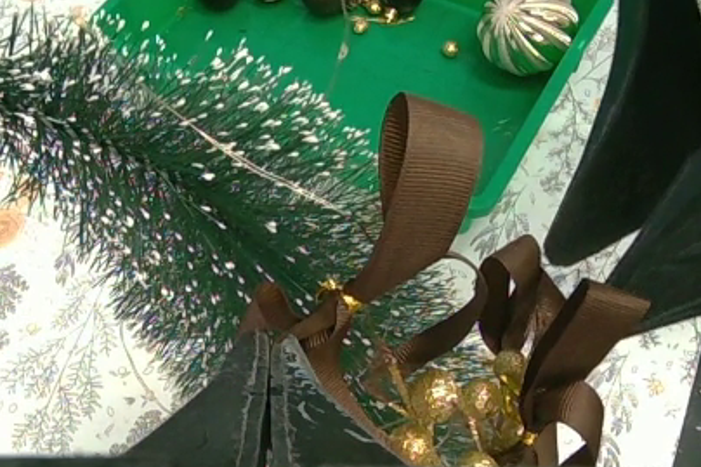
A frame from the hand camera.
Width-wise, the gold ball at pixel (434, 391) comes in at 0.6 inches.
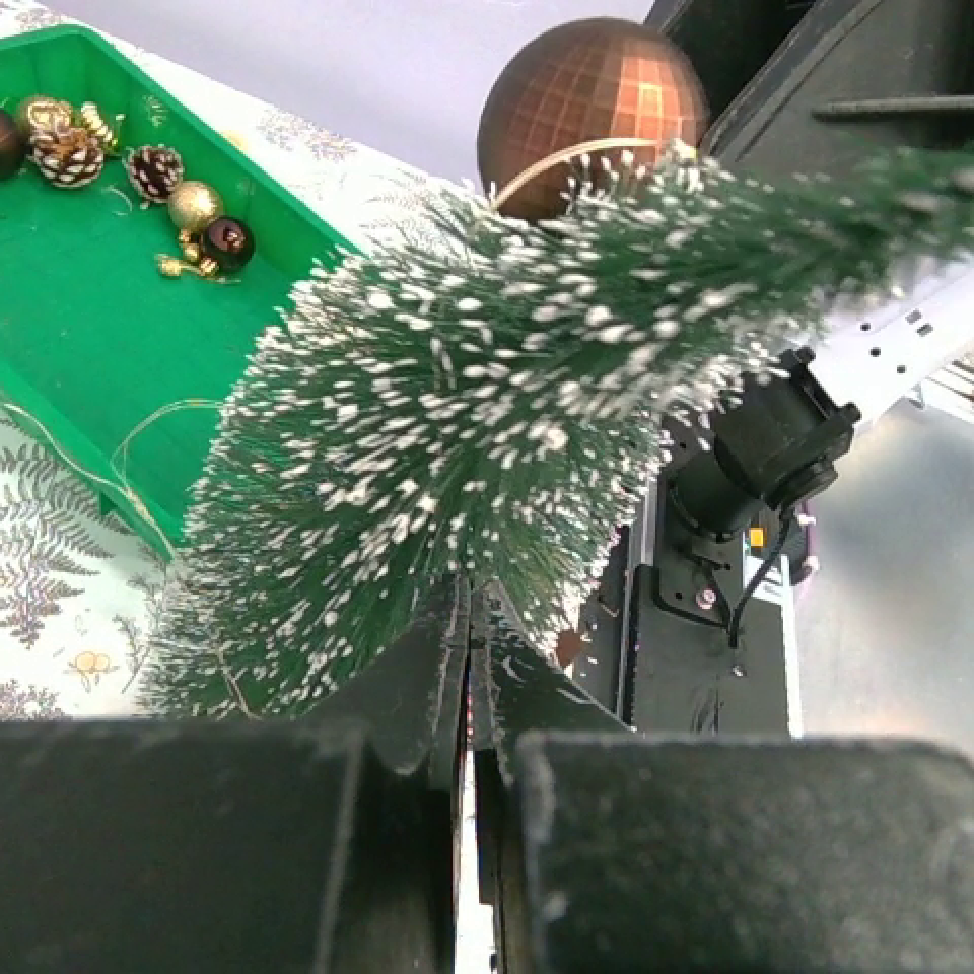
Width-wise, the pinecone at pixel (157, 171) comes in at 1.5 inches.
